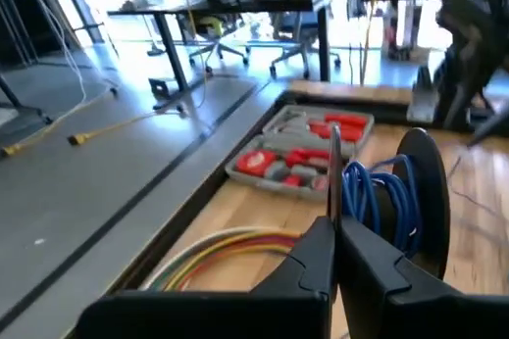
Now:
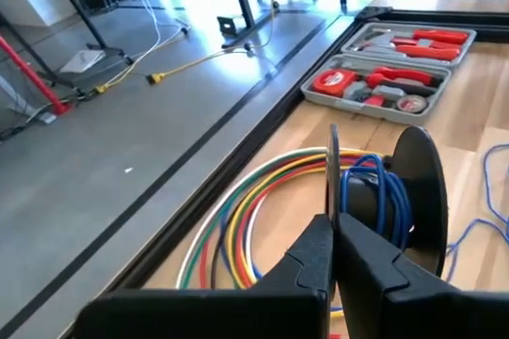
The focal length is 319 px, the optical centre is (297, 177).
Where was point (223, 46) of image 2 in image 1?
[154, 107]
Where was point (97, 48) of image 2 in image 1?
[9, 106]
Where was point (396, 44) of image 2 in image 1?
[311, 126]
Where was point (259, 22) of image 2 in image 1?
[192, 84]
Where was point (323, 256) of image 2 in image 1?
on the gripper
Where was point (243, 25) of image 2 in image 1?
[176, 88]
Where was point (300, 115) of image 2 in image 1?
[225, 194]
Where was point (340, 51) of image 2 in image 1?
[262, 132]
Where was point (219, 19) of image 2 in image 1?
[150, 80]
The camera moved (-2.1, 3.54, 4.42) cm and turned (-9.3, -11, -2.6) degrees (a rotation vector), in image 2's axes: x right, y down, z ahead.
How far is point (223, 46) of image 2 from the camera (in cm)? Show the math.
In image 1: (154, 107)
Lens distortion: small
Corrected for the turn = (154, 107) rotated by (9.3, 11, 2.6) degrees = (222, 52)
Parallax in y = 52 − 46 = 6 px, too small to triangulate
Estimated depth ≈ 288.8 cm
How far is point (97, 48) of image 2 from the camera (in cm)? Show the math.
In image 1: (9, 106)
Lens distortion: small
Corrected for the turn = (9, 106) rotated by (9.3, 11, 2.6) degrees = (98, 52)
Parallax in y = 52 − 48 = 4 px, too small to triangulate
Estimated depth ≈ 316.0 cm
